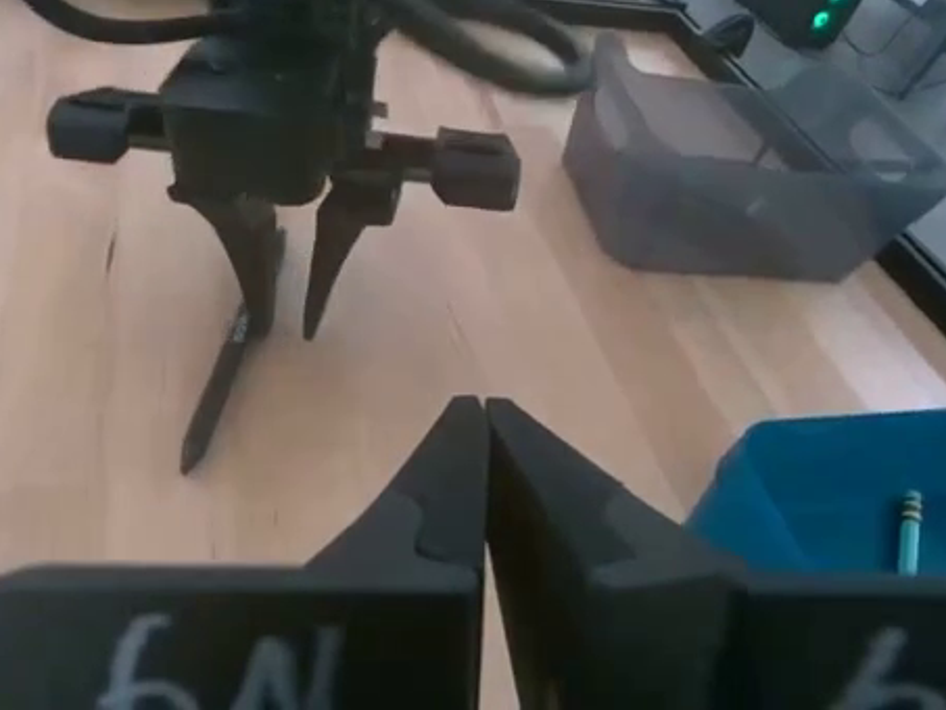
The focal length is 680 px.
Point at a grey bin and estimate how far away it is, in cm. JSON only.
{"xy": [702, 207], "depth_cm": 36.9}
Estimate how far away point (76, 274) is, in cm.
31.8
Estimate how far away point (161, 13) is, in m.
0.491
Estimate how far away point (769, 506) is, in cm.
23.2
